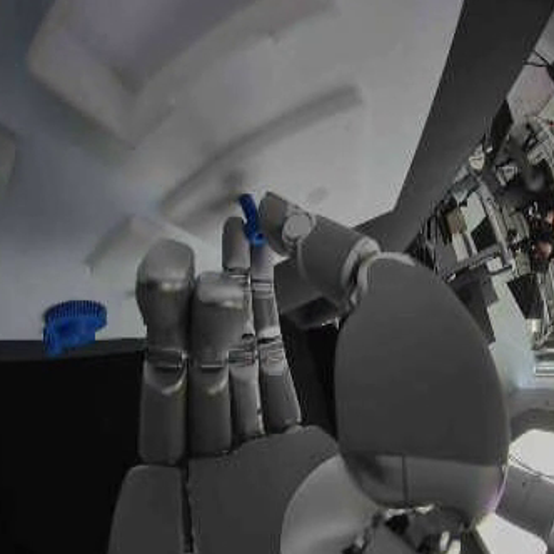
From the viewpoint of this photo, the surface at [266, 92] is 7.9cm away.
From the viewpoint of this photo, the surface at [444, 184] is 20.1cm away.
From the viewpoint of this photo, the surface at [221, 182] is 11.3cm away.
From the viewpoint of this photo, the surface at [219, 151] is 9.8cm away.
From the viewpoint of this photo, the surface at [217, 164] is 10.3cm away.
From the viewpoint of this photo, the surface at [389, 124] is 10.9cm away.
